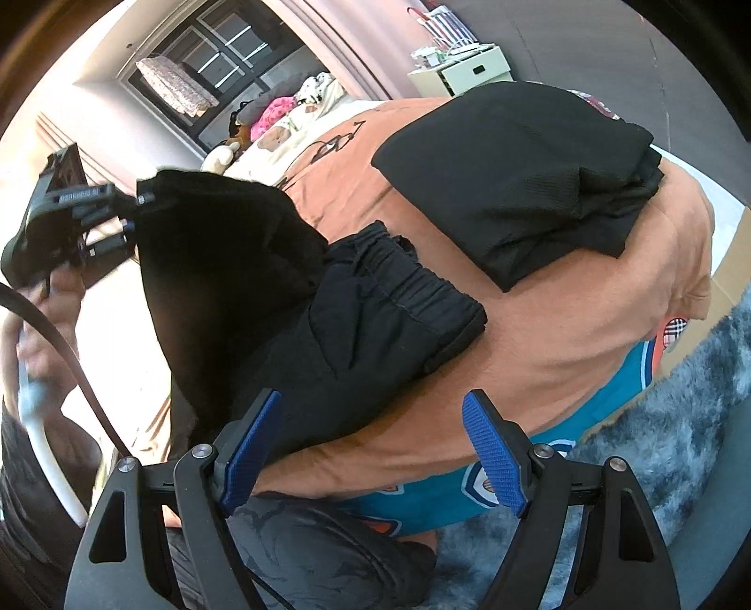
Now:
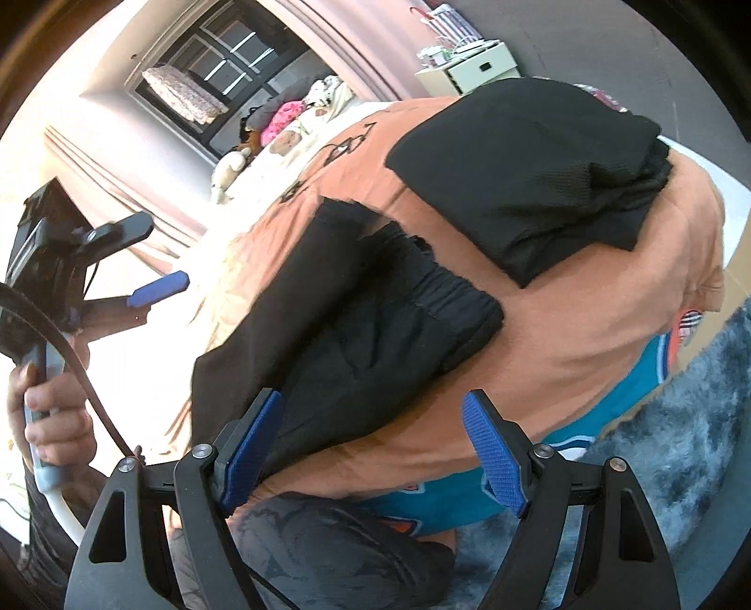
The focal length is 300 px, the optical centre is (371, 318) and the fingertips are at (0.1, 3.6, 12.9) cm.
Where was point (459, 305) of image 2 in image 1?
[442, 307]
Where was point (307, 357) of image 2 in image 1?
[286, 357]
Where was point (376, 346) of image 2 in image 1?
[356, 347]
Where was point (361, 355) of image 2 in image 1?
[340, 356]
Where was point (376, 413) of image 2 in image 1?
[356, 414]
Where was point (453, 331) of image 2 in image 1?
[435, 333]
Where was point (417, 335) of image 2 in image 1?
[397, 337]
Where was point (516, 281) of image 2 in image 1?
[499, 285]
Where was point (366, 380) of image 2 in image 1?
[346, 381]
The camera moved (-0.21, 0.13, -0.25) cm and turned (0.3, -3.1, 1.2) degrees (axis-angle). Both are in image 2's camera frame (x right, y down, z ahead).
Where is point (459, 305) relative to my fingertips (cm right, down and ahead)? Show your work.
Same point in image 1: (442, 307)
Lens distortion: small
Corrected for the turn = (442, 307) rotated by (-0.3, 3.1, -1.2) degrees = (459, 307)
Shift in y = 307 - 305 = 2 px, too small to triangulate
Estimated depth ≈ 20.8 cm
Right of the camera ≈ 6.3 cm
Down from the camera ≈ -1.0 cm
Offset = (right, down, depth) - fingertips = (6.3, -1.0, 20.8) - (0.1, 3.6, 12.9) = (6.2, -4.6, 7.9) cm
Between the fingers? no
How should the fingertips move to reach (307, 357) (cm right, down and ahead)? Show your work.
Same point in image 1: (286, 357)
Lens distortion: small
Corrected for the turn = (286, 357) rotated by (-0.3, 3.1, -1.2) degrees = (304, 360)
Shift in x = 304 - 307 = -3 px, too small to triangulate
Estimated depth ≈ 26.7 cm
Right of the camera = (x - centre x) × depth / focal length = (307 - 371) × 26.7 / 300 = -5.7 cm
Down from the camera = (y - centre y) × depth / focal length = (357 - 318) × 26.7 / 300 = 3.5 cm
Offset = (right, down, depth) - fingertips = (-5.7, 3.5, 26.7) - (0.1, 3.6, 12.9) = (-5.8, -0.1, 13.8) cm
Between the fingers? no
